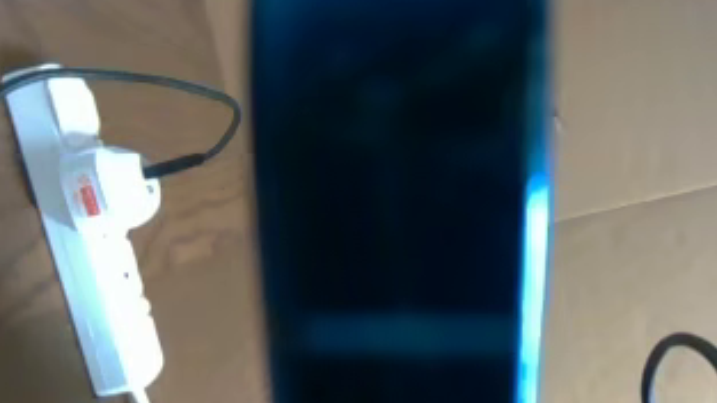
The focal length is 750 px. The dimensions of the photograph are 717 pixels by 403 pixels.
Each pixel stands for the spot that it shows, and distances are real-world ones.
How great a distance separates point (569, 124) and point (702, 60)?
0.161m

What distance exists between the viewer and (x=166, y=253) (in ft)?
2.091

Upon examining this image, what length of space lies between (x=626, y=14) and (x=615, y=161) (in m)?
0.162

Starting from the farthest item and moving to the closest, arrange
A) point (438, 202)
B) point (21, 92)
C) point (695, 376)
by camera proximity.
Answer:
point (695, 376)
point (21, 92)
point (438, 202)

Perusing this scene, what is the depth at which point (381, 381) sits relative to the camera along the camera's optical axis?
0.049 metres

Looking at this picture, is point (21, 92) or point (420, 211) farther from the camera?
point (21, 92)

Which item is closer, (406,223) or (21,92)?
(406,223)

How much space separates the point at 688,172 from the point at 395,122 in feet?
2.831

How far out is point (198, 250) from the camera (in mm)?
713

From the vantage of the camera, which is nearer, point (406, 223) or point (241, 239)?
point (406, 223)

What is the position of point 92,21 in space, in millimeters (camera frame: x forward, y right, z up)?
(617, -205, 138)

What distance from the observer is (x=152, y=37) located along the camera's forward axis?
0.733 meters

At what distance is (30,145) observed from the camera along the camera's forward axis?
18.45 inches

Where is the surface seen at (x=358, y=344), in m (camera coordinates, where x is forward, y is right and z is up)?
(0.049, 0.000, -0.009)

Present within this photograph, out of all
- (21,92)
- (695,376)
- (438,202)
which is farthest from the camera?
(695,376)

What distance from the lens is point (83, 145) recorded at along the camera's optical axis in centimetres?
48.0

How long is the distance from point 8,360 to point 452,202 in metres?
0.419

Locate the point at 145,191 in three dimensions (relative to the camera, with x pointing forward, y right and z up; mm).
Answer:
(487, -133, 5)

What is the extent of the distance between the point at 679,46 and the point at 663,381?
15.17 inches

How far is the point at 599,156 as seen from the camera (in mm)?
842

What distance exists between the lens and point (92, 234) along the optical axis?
0.470 metres

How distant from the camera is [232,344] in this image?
73.8 centimetres
